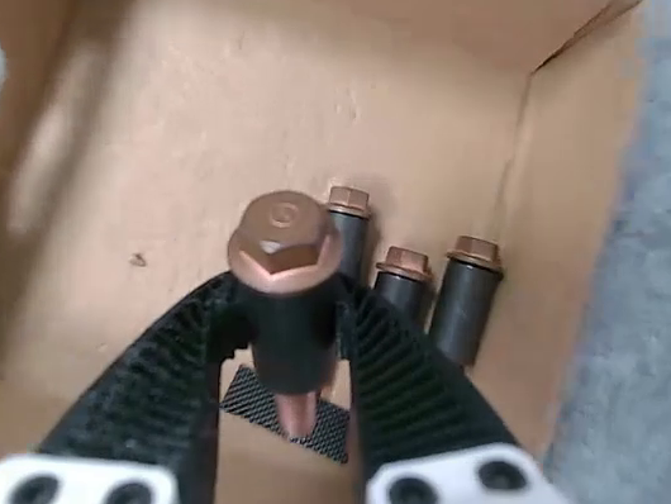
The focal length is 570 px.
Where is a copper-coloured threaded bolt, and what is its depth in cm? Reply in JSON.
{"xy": [346, 200], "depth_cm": 20.6}
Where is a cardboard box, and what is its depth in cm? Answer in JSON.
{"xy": [205, 62], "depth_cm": 21.4}
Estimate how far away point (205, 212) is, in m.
0.21
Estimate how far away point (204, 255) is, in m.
0.21
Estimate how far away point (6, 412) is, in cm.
18.3
